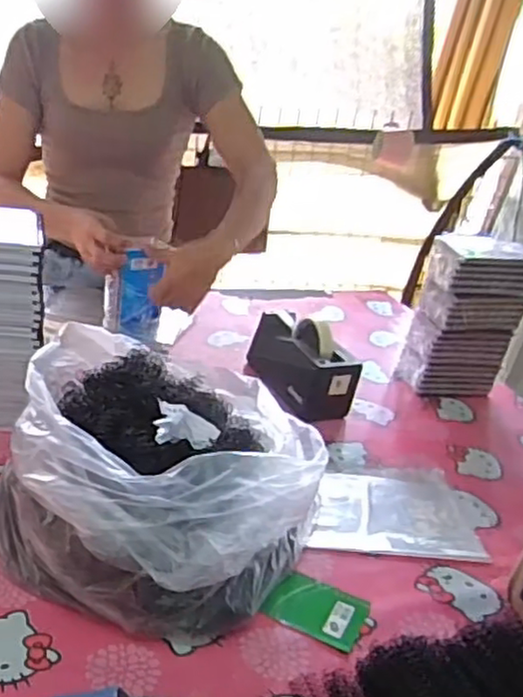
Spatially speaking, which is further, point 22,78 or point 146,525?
point 22,78

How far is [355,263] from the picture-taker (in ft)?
7.449

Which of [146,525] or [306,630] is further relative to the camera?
[306,630]

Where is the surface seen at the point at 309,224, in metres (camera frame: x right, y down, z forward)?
(0.127, -0.349, 2.189)

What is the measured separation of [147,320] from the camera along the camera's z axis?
4.048 feet

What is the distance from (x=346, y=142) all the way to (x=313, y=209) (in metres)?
0.193

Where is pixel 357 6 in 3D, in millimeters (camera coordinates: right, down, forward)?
(226, -861, 2061)

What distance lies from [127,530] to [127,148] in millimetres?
937

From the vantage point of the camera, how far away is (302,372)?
1.030 metres

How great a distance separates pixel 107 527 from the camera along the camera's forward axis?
1.808 ft

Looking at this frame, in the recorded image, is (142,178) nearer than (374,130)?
Yes

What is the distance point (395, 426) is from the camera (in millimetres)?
1063

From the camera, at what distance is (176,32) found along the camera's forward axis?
131.7cm

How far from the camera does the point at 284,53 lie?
6.962 feet

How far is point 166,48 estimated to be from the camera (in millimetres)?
1311

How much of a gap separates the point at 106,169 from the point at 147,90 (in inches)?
5.98

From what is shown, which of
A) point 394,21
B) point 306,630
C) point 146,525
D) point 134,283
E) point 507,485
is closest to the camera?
point 146,525

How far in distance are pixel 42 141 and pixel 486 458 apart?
0.988 m

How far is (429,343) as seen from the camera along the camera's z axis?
1.141 metres

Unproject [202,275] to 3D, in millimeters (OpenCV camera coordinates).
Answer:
(-104, -114, 1172)

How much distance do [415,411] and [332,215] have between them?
117.9cm

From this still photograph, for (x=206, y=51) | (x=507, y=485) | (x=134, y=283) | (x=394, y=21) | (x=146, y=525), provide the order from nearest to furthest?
(x=146, y=525) < (x=507, y=485) < (x=134, y=283) < (x=206, y=51) < (x=394, y=21)

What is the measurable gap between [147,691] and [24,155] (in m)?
1.119
